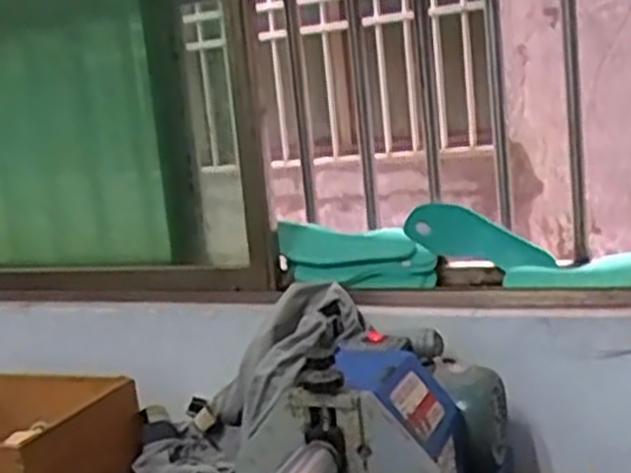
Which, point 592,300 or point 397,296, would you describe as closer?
point 592,300

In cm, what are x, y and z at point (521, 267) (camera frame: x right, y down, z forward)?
(31.6, 4.8, 131.3)

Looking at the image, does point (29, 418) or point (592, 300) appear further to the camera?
point (29, 418)

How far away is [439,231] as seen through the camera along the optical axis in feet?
4.454

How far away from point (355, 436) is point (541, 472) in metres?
0.419

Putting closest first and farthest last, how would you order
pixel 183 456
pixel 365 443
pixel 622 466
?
pixel 365 443 < pixel 622 466 < pixel 183 456

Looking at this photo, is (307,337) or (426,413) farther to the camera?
(307,337)

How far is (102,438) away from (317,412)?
472 mm

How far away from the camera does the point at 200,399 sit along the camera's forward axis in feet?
4.227

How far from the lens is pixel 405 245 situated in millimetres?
1367

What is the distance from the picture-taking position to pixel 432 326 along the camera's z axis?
1150 millimetres

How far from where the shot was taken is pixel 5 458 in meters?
1.089

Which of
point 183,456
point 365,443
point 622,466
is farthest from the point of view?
point 183,456

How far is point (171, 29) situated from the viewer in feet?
4.631

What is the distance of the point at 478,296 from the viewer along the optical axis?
1.242 meters

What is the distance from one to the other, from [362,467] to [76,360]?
61.3 centimetres

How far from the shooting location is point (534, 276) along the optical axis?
1278mm

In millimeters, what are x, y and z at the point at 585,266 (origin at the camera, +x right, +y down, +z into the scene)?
(401, 44, 1269)

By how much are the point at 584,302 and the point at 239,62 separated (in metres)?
0.627

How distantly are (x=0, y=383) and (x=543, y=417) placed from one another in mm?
802

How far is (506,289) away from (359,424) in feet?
1.501

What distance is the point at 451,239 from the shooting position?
135.9 cm

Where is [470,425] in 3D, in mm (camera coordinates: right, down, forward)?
(186, 228, 1029)
